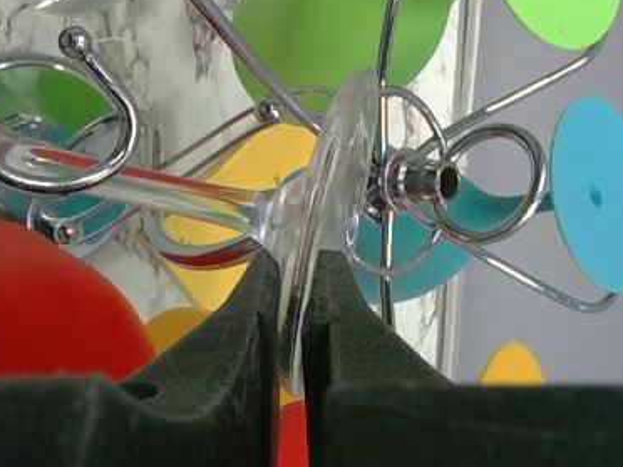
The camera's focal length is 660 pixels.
Between the spot at pixel column 30, row 17 and the spot at pixel column 458, row 71, the one more in the foreground is the spot at pixel column 30, row 17.
As for the spot at pixel column 528, row 121 and the spot at pixel column 141, row 292, the farther away is the spot at pixel column 528, row 121.
The camera sees the spot at pixel column 461, row 318 at a depth of 763mm.
The z-distance from the camera to the spot at pixel column 426, row 417 is 34mm.
By my estimate, the spot at pixel column 134, row 250 is 489mm from the camera.
A straight line from the spot at pixel column 141, row 292 to the spot at pixel column 134, row 250 would be 33mm long.
